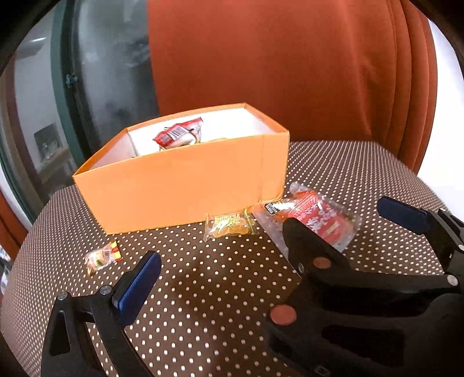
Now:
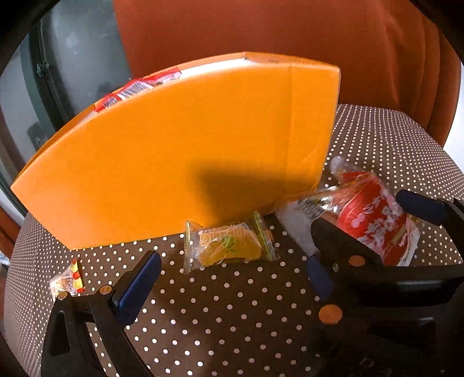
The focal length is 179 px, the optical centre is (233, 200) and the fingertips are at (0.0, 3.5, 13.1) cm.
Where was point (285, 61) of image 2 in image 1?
[266, 121]
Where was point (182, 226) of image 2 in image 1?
[201, 217]
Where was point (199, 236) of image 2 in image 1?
[212, 221]
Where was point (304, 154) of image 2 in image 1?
[273, 178]
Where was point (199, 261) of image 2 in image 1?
[212, 235]
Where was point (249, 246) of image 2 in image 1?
[241, 227]
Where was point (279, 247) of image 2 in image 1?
[259, 229]
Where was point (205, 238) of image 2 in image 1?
[215, 221]
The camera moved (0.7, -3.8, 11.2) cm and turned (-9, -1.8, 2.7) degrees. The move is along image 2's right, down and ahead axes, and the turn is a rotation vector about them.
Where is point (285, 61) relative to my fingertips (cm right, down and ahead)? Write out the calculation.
In image 1: (266, 121)
Lens distortion: too large to triangulate
Depth ≈ 12.3 cm
Right of the camera ≈ 4.8 cm
Down from the camera ≈ -13.0 cm
From the fingertips = (right, down, depth) − fingertips = (4.8, -13.0, 12.3) − (0.0, 3.5, 13.1) = (4.8, -16.5, -0.8) cm
Between the fingers? no
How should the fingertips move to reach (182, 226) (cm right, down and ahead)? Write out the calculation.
In image 1: (201, 217)
Lens distortion: small
Without the rotation = (201, 217) rotated by (9, 1.8, -2.7) degrees = (207, 190)
Shift in y = 190 − 226 = -36 px
Pixels from centre = 190 − 200 = -10 px
Depth = (focal length × move down − pixels from centre × move ahead) ÷ shift = (179 × (-3.8) − (-10) × 11.2) ÷ (-36) = (-680.2 − (-112)) ÷ (-36) = -568.2 ÷ (-36) = 15.8 cm
Right of the camera ≈ -4.7 cm
Down from the camera ≈ 2.3 cm
From the fingertips = (right, down, depth) − fingertips = (-4.7, 2.3, 15.8) − (0.0, 3.5, 13.1) = (-4.7, -1.2, 2.7) cm
Between the fingers? no
